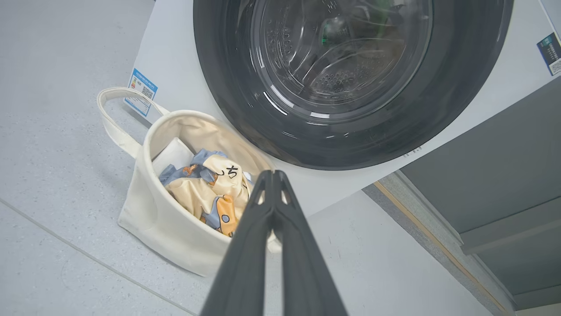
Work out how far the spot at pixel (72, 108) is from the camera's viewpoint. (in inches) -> I'd estimate 20.0 in.
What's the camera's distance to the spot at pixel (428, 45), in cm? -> Close to 32.9 cm.
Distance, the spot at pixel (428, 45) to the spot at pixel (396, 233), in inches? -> Just about 47.6 in.
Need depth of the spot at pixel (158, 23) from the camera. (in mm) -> Close to 427 mm.
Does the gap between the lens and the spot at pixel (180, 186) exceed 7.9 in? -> Yes
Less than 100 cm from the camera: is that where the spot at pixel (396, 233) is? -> No
